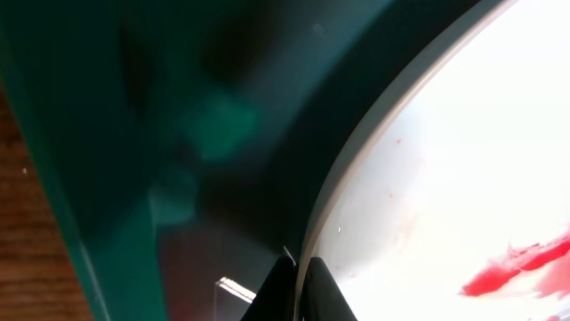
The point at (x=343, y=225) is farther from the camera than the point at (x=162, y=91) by 2.3 cm.
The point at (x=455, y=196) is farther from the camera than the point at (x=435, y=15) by 2.6 cm.
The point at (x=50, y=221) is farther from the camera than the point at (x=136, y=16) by 2.8 cm.
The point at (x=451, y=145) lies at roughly 8.6 cm from the camera.
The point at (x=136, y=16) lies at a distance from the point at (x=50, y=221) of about 6.3 cm.
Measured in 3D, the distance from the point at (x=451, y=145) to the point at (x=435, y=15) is 3.5 cm.
